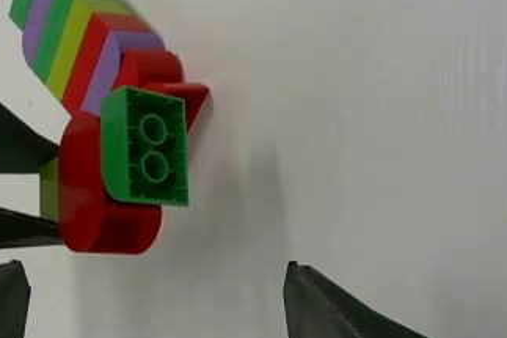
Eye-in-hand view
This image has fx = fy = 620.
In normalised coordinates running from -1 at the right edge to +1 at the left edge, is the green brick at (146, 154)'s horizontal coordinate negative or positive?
positive
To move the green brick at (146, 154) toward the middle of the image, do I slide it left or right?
right
